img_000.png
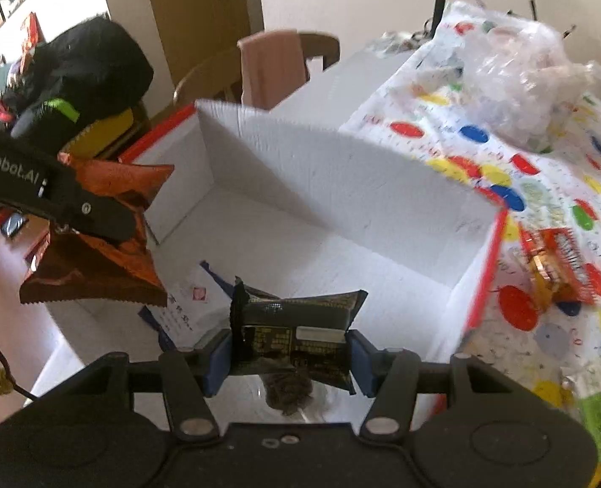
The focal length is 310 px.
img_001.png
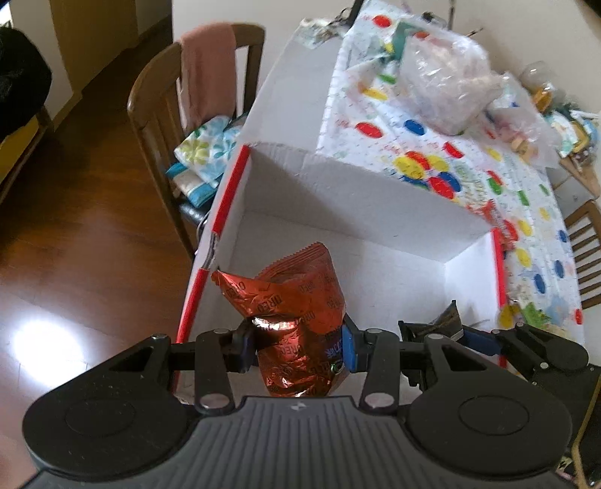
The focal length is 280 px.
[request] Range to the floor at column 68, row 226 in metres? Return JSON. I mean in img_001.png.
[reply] {"result_m": 0.958}
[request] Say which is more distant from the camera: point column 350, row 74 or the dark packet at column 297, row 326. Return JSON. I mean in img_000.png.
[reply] {"result": "point column 350, row 74"}
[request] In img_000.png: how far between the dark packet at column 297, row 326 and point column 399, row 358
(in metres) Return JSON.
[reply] {"result_m": 0.050}
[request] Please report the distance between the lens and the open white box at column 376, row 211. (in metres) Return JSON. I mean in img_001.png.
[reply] {"result_m": 0.284}
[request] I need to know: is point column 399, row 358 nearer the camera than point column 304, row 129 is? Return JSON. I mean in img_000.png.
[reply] {"result": true}
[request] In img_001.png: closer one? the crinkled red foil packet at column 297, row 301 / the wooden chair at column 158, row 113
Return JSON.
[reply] {"result": "crinkled red foil packet"}
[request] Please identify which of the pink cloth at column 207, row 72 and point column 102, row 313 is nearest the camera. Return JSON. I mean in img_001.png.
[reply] {"result": "pink cloth at column 207, row 72"}
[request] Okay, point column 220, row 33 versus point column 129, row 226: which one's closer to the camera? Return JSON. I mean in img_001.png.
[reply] {"result": "point column 220, row 33"}
